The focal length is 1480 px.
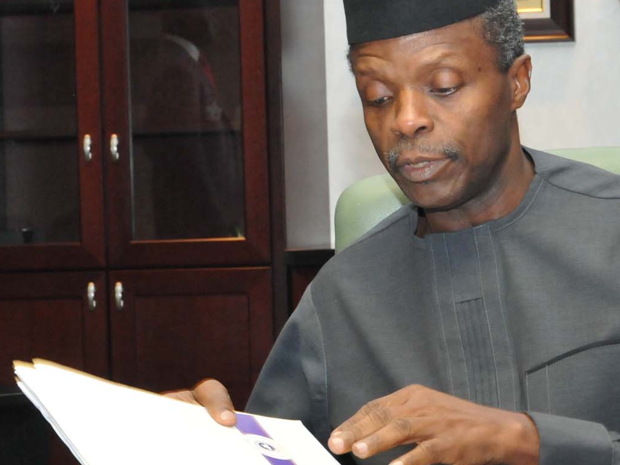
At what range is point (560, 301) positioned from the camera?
1.68 metres

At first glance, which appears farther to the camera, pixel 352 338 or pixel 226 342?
pixel 226 342

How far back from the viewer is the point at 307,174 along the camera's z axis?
3.84 meters

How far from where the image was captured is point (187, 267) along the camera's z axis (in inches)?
145

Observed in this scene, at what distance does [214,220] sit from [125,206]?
0.22m

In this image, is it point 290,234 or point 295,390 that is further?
point 290,234

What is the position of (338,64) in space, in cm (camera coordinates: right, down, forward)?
(8, -46, 408)

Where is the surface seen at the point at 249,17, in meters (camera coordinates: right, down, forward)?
(-0.15, -0.52, 3.61)

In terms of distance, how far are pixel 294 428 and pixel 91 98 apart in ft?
8.33

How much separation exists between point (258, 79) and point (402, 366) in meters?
2.00

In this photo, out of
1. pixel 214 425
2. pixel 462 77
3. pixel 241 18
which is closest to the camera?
pixel 214 425

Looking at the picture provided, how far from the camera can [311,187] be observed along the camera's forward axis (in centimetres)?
387

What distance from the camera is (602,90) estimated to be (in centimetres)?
392

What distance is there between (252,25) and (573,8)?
0.91 meters

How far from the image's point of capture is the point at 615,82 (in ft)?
12.8

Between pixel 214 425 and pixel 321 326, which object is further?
pixel 321 326

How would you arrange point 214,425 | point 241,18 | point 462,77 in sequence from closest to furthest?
point 214,425, point 462,77, point 241,18

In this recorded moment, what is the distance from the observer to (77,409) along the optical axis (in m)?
1.07

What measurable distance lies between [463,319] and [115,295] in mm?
2124

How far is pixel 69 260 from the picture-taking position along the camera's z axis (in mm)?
3761

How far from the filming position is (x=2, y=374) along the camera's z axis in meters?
3.80

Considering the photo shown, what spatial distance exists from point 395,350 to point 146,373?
208cm

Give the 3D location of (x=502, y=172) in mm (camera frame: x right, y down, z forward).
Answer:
(231, -72, 1766)
